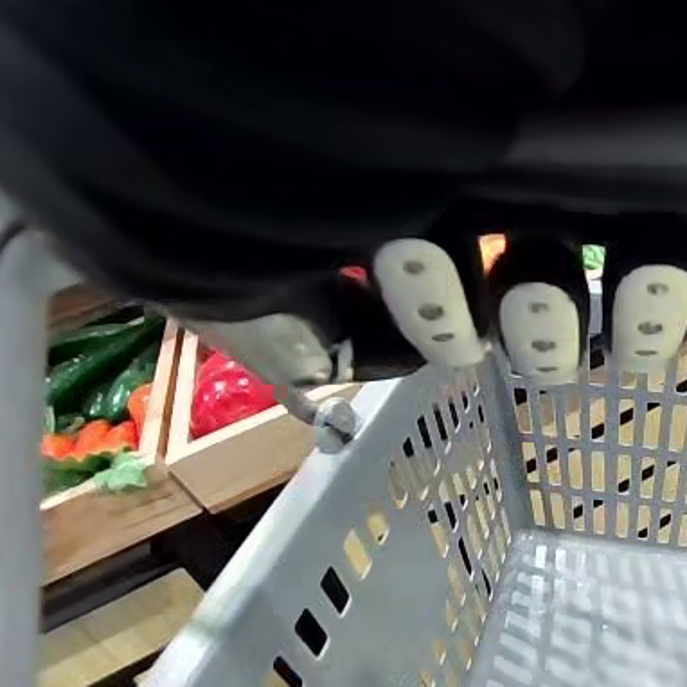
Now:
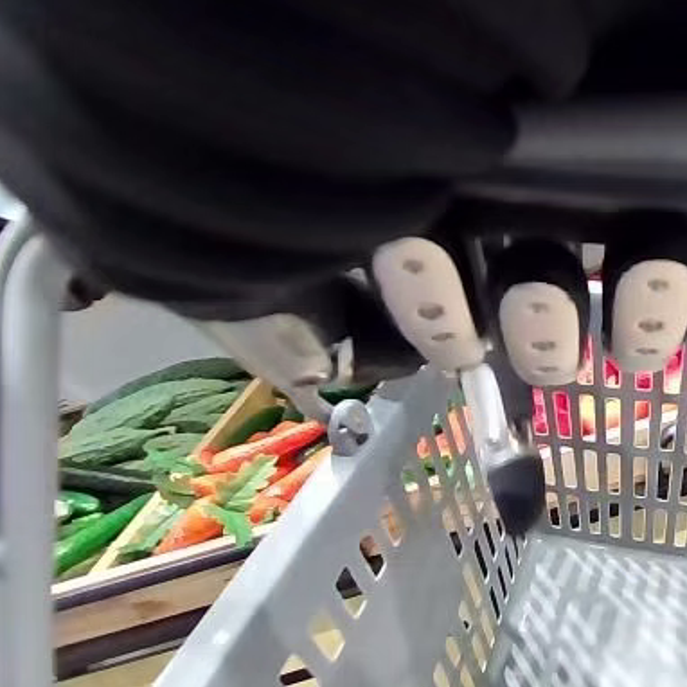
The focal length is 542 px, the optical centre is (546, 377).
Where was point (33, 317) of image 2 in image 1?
moved
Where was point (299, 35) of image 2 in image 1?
on the gripper
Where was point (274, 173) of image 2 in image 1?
on the gripper
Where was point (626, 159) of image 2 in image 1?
moved
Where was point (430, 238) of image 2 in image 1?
on the gripper
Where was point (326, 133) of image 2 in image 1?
on the gripper
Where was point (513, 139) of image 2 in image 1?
on the gripper
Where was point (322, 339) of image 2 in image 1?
on the gripper
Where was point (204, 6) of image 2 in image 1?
on the gripper
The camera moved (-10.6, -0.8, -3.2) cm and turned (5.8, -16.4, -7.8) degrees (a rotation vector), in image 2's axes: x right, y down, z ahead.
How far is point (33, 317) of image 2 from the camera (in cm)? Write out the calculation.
Match in image 1: it moved, so can't triangulate
Depth by eye ≈ 7.3 cm
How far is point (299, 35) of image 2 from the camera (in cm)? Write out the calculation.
Match in image 1: it moves with the camera, so can't triangulate
Depth by eye ≈ 4.7 cm
